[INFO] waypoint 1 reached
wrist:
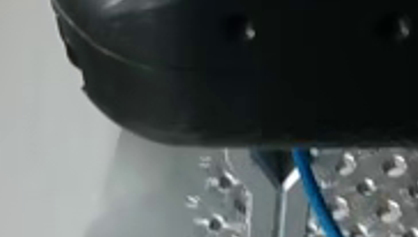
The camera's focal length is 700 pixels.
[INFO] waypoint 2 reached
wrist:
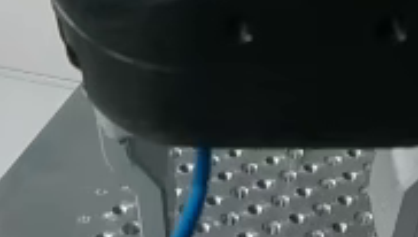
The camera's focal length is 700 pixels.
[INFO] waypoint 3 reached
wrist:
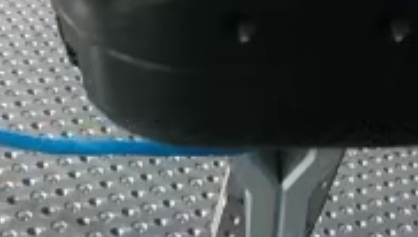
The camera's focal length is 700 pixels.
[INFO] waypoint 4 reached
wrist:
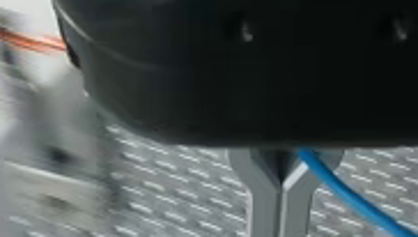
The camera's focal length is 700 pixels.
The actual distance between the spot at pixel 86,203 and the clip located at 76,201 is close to 0.3 cm.
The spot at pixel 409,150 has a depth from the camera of 43.3 cm.
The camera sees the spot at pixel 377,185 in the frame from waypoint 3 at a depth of 49.3 cm.
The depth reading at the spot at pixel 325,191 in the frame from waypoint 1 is 28.3 cm.
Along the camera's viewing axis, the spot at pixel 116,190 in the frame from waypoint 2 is 33.6 cm out.
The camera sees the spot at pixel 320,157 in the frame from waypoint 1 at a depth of 29.2 cm.
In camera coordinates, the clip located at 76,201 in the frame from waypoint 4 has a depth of 21.5 cm.
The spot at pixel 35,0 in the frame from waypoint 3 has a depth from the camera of 63.7 cm.
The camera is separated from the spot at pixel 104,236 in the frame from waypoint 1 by 30.8 cm.
